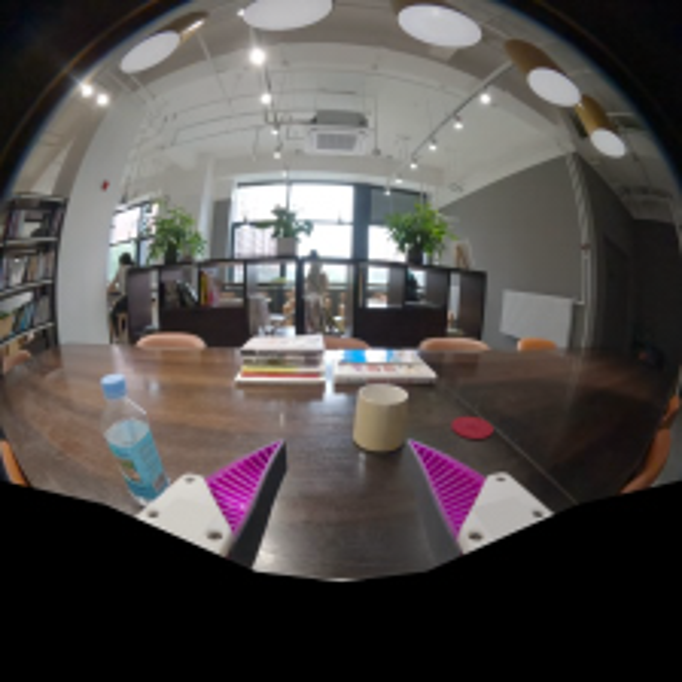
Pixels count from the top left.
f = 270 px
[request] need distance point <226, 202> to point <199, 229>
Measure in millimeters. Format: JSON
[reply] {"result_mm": 1069}
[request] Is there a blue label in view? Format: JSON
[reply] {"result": true}
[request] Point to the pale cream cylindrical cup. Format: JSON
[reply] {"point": [382, 418]}
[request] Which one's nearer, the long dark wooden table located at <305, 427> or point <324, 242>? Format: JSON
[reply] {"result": "long dark wooden table located at <305, 427>"}
